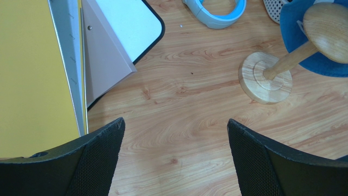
### Looking down the gripper's axis, how far ahead of the tips is the wooden stand at pixel (x=265, y=77)? A rough figure will do.
approx. 27 cm

### Test item: indicate whether the wooden stand at pixel (x=265, y=77) is located left or right of the gripper.
right

